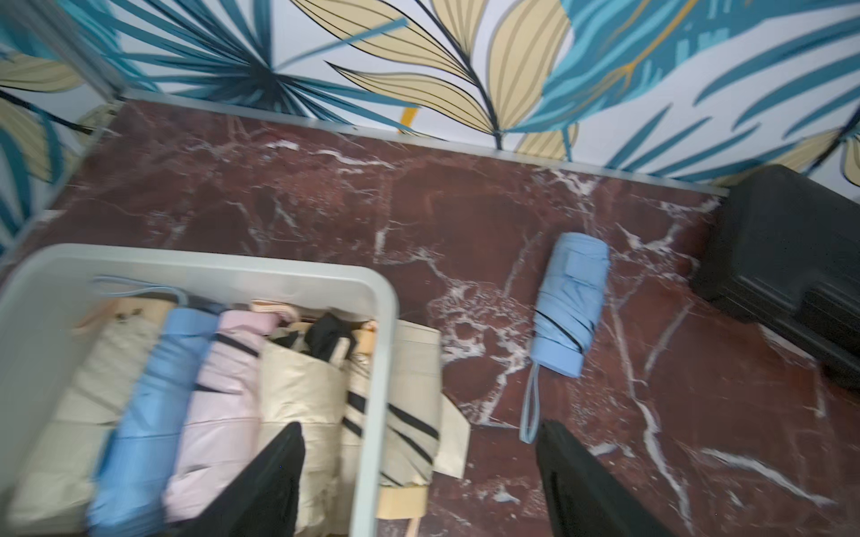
Which way, left or right, should the storage box located at [386, 326] be dragged across the image to reach the light blue umbrella located at [570, 301]?
Right.
To reach where the light blue umbrella located at [570, 301] sits, must the storage box located at [386, 326] move closer to the camera or farther from the camera?
Farther.
